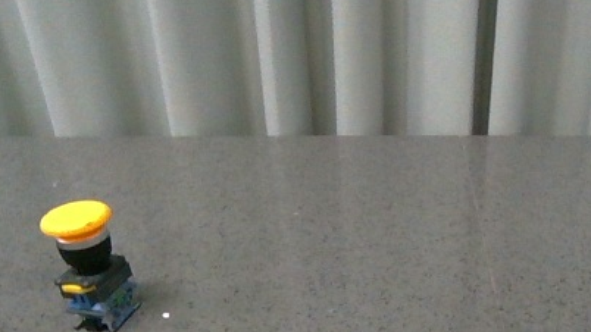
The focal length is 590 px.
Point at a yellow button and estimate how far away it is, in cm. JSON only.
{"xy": [69, 222], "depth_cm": 33.4}
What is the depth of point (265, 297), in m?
0.401
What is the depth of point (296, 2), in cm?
64.1
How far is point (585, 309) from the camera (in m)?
0.383
